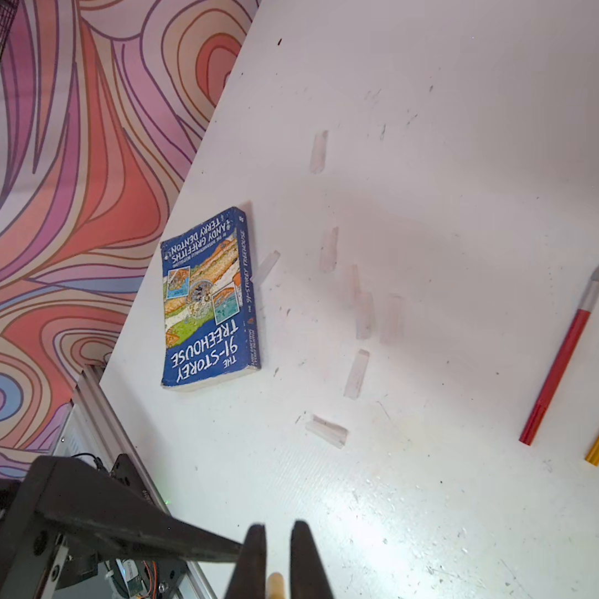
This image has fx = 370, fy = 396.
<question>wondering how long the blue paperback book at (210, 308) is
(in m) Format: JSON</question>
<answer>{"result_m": 0.201}</answer>
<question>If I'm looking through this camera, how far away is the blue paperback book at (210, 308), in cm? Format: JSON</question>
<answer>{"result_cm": 46.6}</answer>
